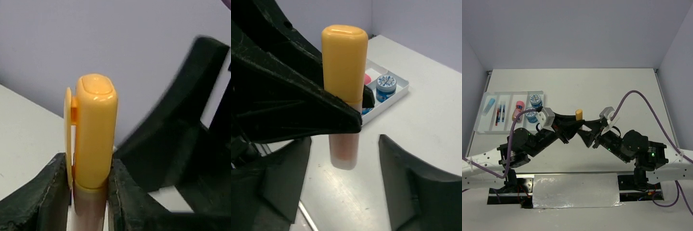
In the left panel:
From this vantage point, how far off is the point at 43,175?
about 11.3cm
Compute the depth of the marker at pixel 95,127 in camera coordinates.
about 11.1cm
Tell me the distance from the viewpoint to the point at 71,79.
about 84.4cm
